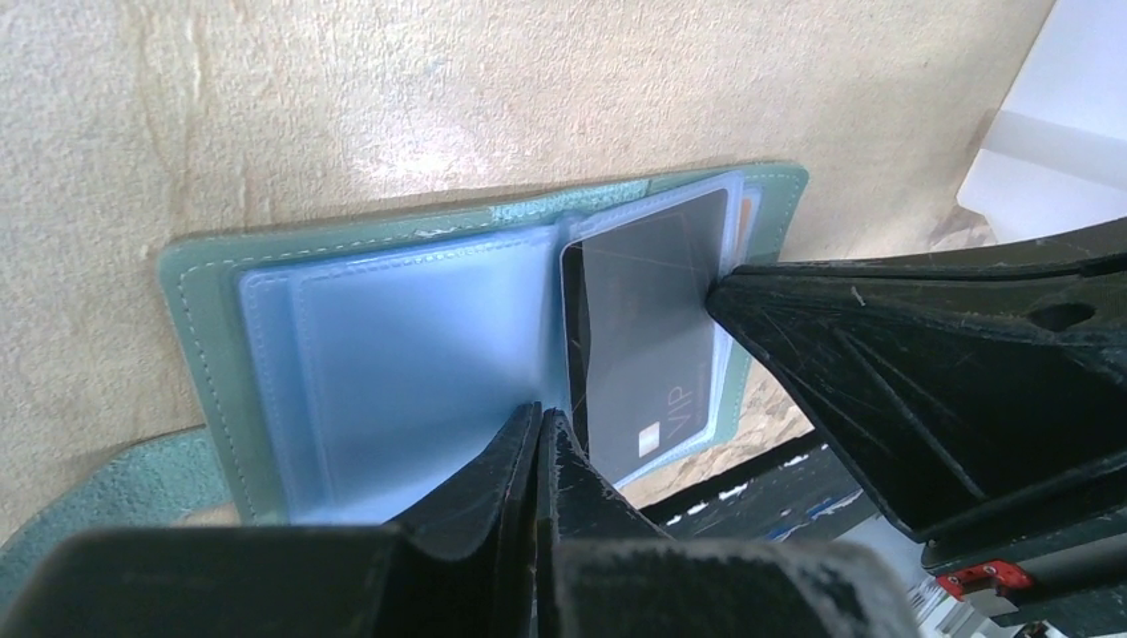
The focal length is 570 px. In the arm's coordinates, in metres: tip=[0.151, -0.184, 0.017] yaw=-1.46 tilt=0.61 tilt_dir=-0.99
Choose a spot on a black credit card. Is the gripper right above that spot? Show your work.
Black credit card: pixel (639, 269)
Going straight down, the gripper lands at: (532, 407)
Offset right in the image ≈ 0.032 m
Offset up in the image ≈ 0.033 m
Image right, in the arm's axes = (cos(yaw), sin(yaw)) = (cos(-1.46), sin(-1.46)) = (0.111, -0.994)
Image up, in the arm's axes = (-sin(yaw), cos(yaw)) = (0.994, 0.111)
Move = offset right × image right + offset up × image up = 0.032 × (0.111, -0.994) + 0.033 × (0.994, 0.111) = (0.036, -0.028) m
Goal = tip + move = (0.151, -0.184) + (0.036, -0.028) = (0.187, -0.212) m
Length of the move = √(0.036² + (-0.028)²) = 0.046 m
Lined up (within 0.02 m)? 0.046 ≥ 0.02, so no
